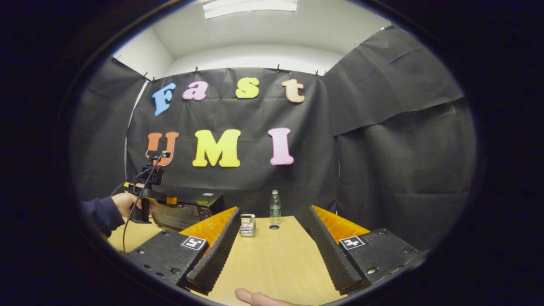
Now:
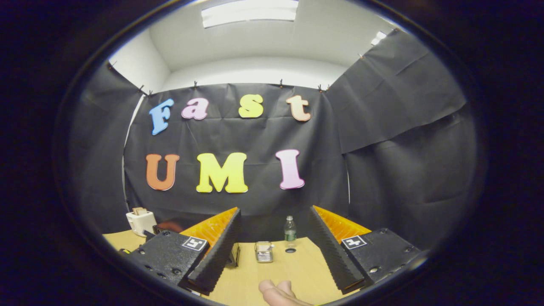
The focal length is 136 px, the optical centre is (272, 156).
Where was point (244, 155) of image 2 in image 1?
[238, 132]
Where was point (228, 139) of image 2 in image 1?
[224, 117]
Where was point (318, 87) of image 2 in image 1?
[315, 73]
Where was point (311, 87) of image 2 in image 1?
[307, 72]
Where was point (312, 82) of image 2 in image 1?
[309, 68]
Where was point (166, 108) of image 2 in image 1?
[168, 91]
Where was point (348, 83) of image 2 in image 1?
[343, 70]
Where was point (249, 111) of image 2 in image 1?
[245, 93]
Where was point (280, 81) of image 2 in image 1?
[277, 66]
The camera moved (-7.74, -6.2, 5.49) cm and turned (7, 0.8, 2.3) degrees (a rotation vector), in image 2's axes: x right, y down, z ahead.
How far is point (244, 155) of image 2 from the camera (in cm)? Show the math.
Match in image 1: (238, 132)
Lens distortion: small
Without the rotation = (238, 132) rotated by (-7, -0.8, -2.3) degrees = (236, 150)
Parallax in x = 236 - 244 = -8 px, too small to triangulate
Depth by eye ~ 92.6 cm
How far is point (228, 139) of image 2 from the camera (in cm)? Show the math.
Match in image 1: (224, 117)
Lens distortion: too large to triangulate
Depth by eye ~ 93.9 cm
